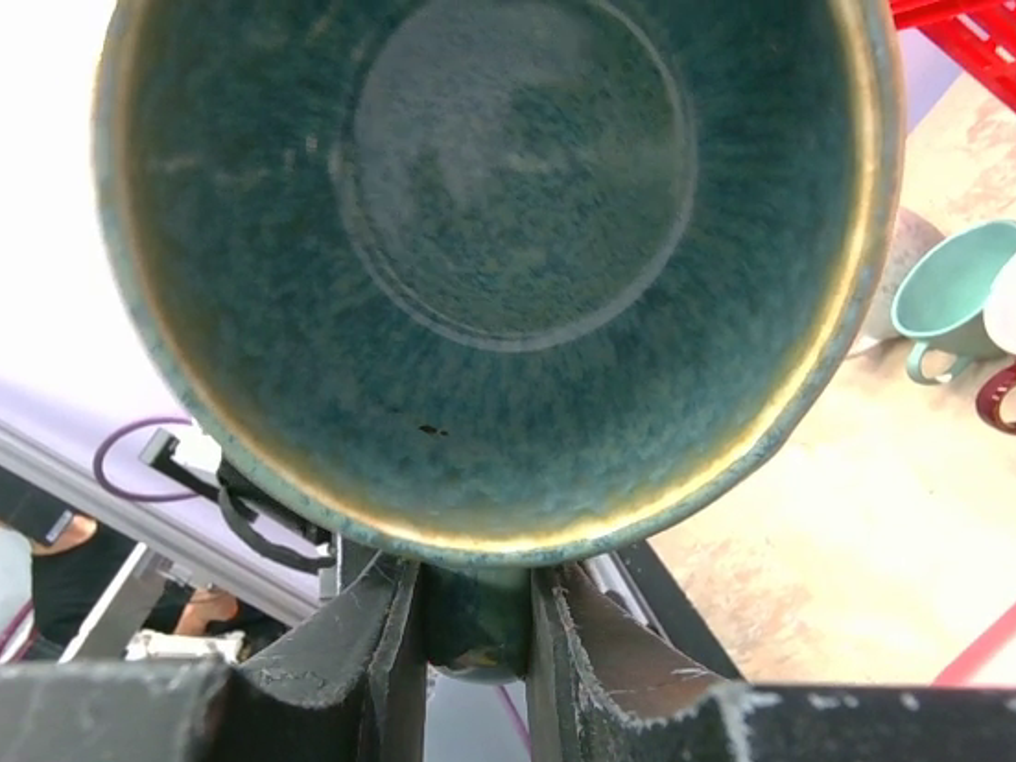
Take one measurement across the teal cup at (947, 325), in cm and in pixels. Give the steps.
Actual size ≈ 10.7 cm
Endpoints: (935, 383), (969, 230)
Size in the image = √((969 - 935)² + (383 - 230)²) = 157 px
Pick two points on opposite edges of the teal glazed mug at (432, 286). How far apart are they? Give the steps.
Actual size ≈ 10.0 cm
Endpoints: (120, 286), (874, 286)
Size in the image = 874 - 120 = 754 px
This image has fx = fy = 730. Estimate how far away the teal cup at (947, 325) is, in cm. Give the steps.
Depth = focal length · actual size / size in the image = 730 · 10.7 / 157 = 49.8 cm
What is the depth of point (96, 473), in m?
0.765
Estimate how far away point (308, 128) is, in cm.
12.3
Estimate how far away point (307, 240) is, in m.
0.127
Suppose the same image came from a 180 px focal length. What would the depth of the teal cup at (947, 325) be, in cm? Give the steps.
Depth = focal length · actual size / size in the image = 180 · 10.7 / 157 = 12.3 cm
